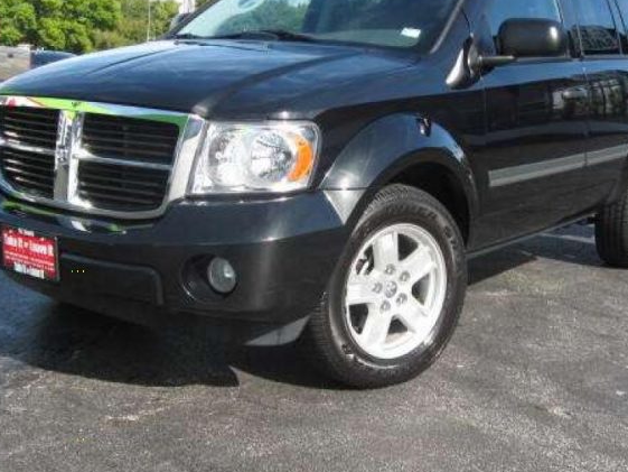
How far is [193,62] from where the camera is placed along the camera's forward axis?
12.2ft

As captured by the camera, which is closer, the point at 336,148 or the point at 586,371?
the point at 336,148

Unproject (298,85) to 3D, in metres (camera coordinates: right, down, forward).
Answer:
(-0.06, -0.58, 3.42)

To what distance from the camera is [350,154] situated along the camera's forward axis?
3415mm

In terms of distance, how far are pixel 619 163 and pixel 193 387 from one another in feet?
10.5

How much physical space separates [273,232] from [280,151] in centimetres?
32

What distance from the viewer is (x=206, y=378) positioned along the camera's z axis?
12.4 ft

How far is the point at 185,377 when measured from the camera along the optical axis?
379cm

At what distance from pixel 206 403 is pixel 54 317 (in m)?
1.31

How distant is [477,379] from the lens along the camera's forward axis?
3925 mm

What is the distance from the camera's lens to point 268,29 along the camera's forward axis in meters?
4.52

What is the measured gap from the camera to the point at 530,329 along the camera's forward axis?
185 inches

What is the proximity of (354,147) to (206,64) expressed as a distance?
29.1 inches

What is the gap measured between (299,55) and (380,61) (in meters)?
0.35

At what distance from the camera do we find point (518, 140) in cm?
440

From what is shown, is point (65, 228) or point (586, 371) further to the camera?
point (586, 371)

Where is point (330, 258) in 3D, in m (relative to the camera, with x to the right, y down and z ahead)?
(0.06, 0.08, 3.31)

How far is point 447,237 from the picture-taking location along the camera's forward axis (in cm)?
385

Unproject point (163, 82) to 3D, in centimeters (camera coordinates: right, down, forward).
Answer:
(-58, -59, 343)

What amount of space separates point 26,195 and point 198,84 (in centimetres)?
90
